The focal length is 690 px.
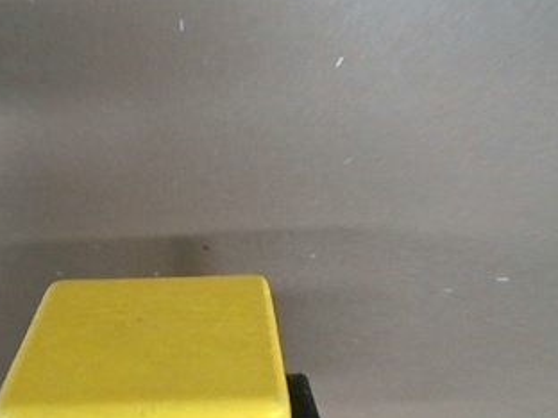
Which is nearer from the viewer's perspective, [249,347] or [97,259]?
[249,347]

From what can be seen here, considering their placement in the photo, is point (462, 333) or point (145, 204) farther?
point (462, 333)

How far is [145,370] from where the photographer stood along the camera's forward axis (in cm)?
12.7

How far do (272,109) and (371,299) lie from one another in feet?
0.21

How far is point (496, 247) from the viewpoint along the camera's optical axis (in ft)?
0.67

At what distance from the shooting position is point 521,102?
7.58 inches

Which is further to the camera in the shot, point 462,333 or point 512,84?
point 462,333

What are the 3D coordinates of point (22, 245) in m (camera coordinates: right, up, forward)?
(-0.072, -0.010, 0.188)

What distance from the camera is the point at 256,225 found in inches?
7.64

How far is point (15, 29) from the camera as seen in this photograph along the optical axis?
16.9cm

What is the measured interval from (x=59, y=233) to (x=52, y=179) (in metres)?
0.02

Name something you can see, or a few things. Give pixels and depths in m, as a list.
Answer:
- yellow block [142, 413]: 0.118 m

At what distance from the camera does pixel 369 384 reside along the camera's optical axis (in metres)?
0.21

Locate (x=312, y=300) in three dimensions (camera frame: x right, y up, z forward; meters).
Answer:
(0.009, -0.026, 0.203)

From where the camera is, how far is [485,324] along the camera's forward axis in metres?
0.21

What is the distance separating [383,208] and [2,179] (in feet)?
0.34

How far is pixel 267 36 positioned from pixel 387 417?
0.12 meters

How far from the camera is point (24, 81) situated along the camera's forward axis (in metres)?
0.17
